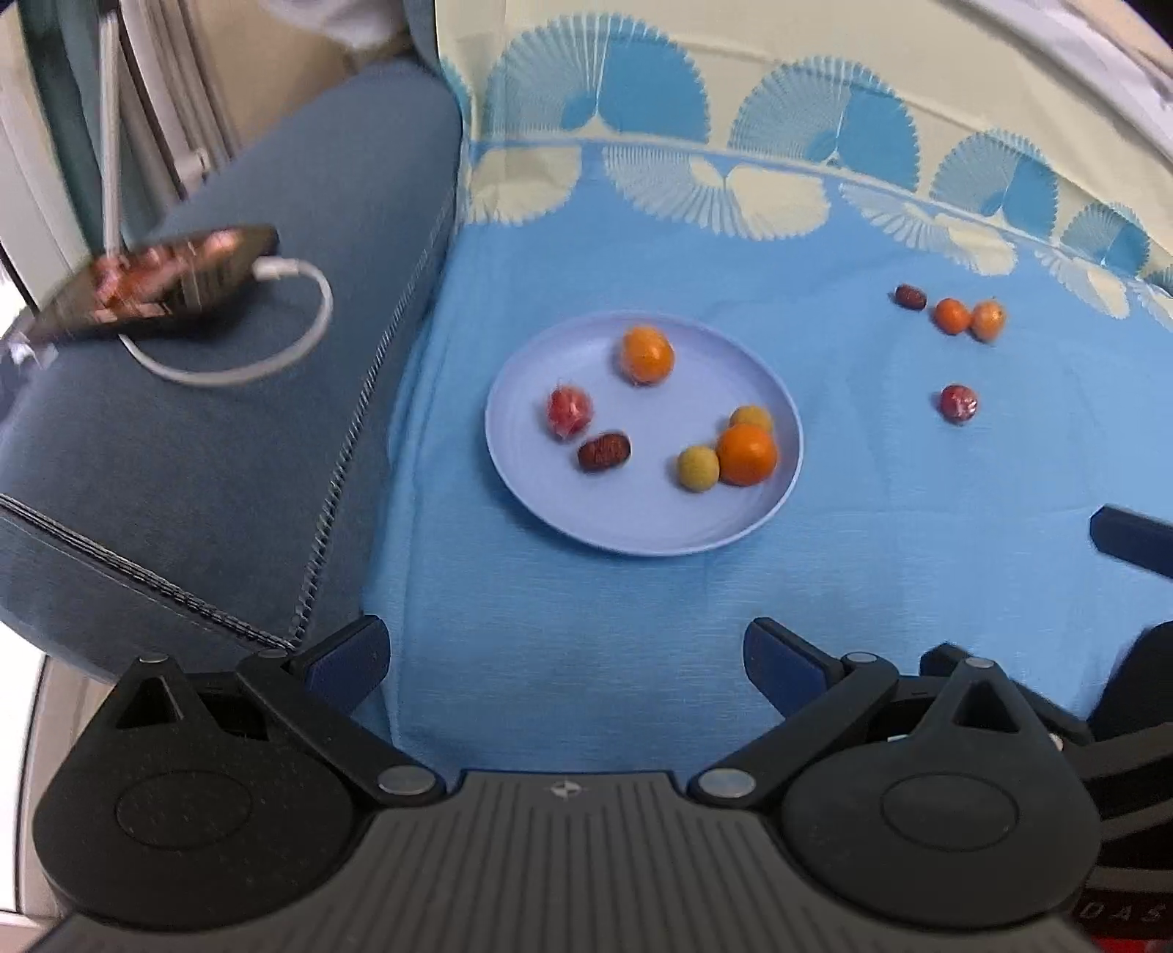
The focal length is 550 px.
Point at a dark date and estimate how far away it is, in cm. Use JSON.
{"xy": [608, 451], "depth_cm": 32.2}
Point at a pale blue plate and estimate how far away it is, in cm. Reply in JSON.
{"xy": [633, 507], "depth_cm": 31.9}
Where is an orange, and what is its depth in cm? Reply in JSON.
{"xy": [747, 451], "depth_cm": 30.9}
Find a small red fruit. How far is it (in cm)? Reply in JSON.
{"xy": [959, 402], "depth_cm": 34.7}
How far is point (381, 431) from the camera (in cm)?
33.3
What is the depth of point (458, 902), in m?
0.041
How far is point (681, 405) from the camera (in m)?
0.362
